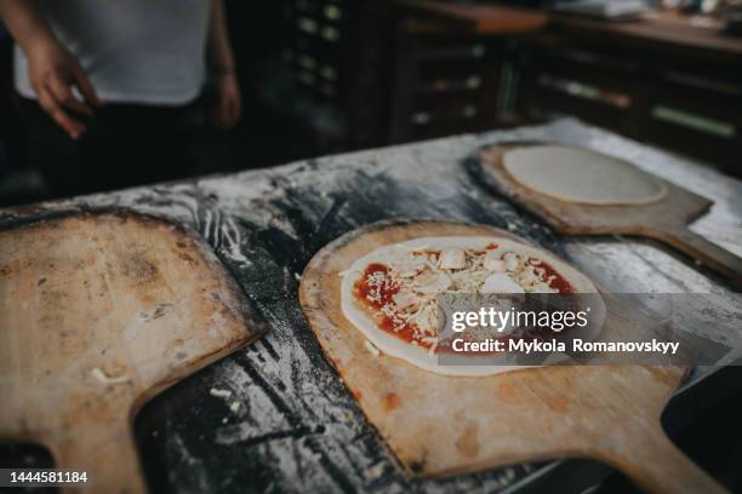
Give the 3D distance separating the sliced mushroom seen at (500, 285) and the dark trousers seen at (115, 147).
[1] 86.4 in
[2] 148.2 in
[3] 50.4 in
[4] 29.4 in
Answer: [4]
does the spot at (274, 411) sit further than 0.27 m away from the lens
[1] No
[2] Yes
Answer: [2]
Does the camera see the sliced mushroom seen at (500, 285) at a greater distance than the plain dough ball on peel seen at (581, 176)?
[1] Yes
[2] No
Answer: [2]
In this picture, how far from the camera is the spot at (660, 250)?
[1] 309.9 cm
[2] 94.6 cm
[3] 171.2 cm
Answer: [2]
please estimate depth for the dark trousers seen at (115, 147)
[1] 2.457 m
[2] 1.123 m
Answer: [2]
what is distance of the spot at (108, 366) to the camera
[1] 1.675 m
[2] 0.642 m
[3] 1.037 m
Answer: [2]
